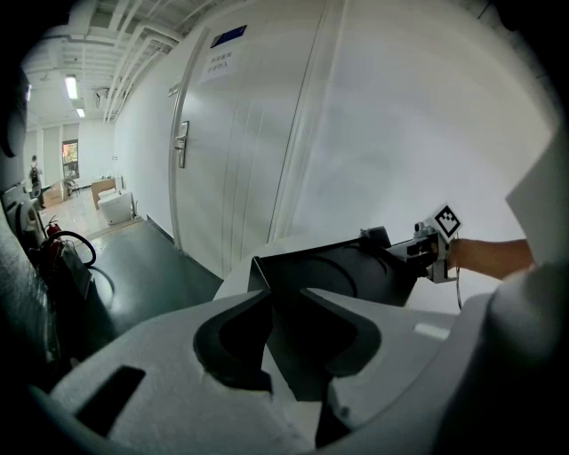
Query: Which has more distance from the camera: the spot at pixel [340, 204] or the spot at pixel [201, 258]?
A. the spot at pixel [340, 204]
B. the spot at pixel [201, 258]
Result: B.
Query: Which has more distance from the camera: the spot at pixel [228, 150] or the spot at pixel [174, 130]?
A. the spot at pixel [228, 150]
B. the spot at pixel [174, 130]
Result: B.
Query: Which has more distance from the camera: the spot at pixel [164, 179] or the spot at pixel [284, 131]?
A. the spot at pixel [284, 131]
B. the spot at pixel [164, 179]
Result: B.
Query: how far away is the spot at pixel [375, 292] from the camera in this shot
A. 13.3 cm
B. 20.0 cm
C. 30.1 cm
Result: A.
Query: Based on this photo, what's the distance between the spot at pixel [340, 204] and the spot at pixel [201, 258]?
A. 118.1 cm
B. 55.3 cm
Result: A.
